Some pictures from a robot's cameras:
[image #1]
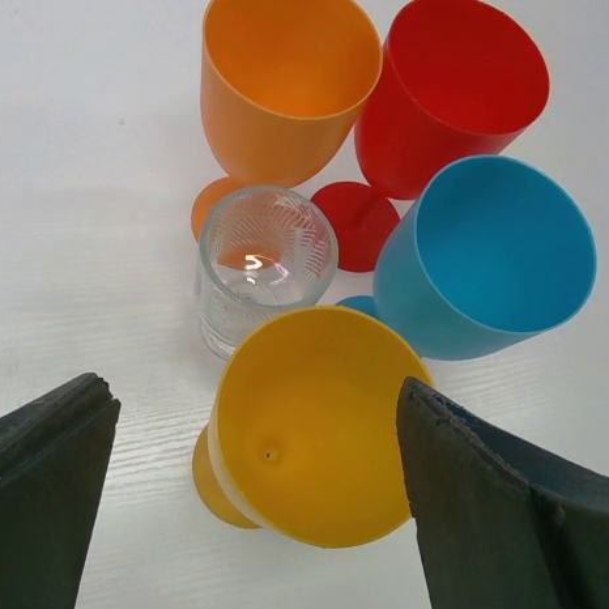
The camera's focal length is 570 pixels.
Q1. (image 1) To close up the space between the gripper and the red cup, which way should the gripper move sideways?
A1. right

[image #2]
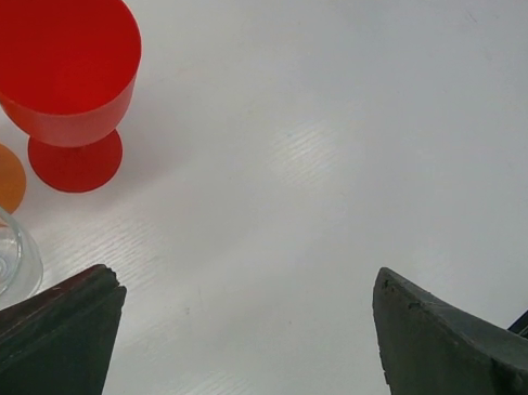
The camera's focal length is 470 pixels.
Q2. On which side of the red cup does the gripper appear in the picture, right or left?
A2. right

